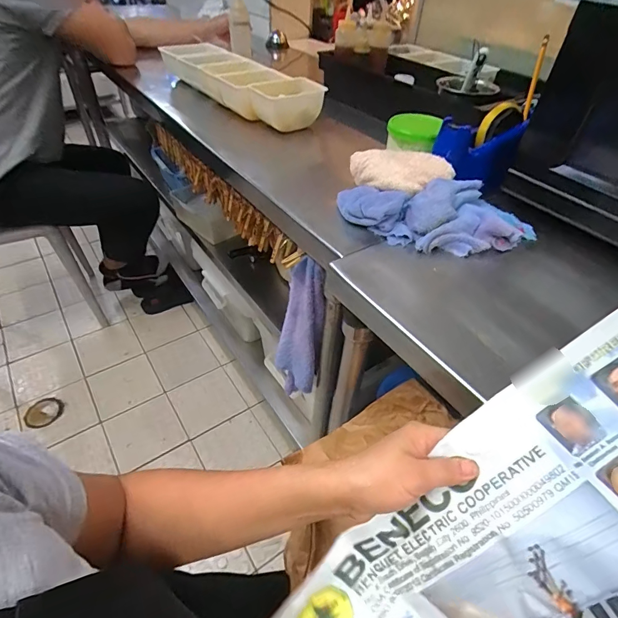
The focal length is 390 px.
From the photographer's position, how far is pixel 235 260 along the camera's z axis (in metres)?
1.04

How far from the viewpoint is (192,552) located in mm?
340

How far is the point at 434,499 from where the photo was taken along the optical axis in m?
0.32

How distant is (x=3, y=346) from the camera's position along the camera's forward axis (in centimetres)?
148.4

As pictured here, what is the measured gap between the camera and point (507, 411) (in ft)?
1.04

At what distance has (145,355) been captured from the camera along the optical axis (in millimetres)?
1470

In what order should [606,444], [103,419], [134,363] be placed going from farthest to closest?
[134,363] → [103,419] → [606,444]

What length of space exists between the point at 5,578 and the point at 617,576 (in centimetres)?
34.4

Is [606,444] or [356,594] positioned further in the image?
[356,594]

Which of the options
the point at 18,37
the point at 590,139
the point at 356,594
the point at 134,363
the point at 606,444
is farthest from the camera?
the point at 134,363

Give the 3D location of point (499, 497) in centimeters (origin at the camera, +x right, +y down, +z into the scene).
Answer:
(14.3, 14.1, 29.4)

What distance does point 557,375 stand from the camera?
309 mm

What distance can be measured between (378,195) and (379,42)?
634mm

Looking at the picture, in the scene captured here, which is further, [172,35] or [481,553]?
[172,35]

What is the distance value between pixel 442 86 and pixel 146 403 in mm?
1238

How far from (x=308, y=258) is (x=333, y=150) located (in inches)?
15.40

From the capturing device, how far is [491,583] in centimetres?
29.4

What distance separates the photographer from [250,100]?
2.594ft

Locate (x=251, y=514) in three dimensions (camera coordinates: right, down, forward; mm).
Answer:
(-47, 168, 319)

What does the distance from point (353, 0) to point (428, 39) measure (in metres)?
0.79

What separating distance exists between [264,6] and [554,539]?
1.61 meters

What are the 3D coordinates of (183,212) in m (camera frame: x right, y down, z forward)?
(-0.361, -0.276, 1.120)

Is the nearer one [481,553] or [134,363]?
[481,553]
